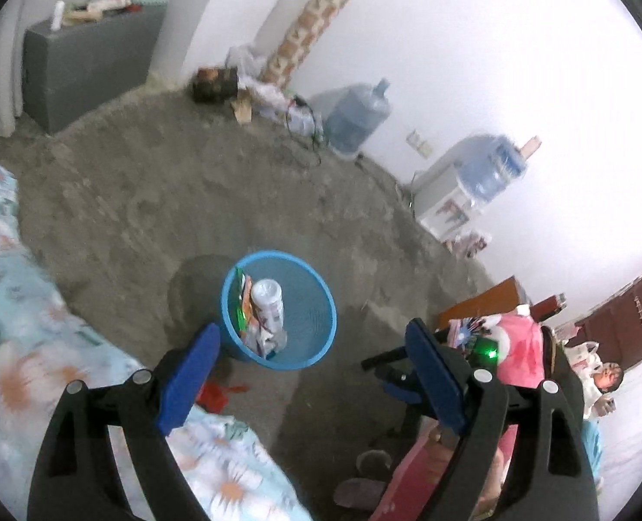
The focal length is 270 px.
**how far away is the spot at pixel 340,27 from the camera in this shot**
100.6 cm

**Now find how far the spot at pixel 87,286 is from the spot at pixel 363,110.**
136.6 cm

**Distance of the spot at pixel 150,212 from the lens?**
64.8 cm

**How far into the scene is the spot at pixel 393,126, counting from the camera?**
137.7 cm

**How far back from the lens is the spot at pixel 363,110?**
120.0 cm

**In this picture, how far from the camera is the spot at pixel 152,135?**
75.8 cm

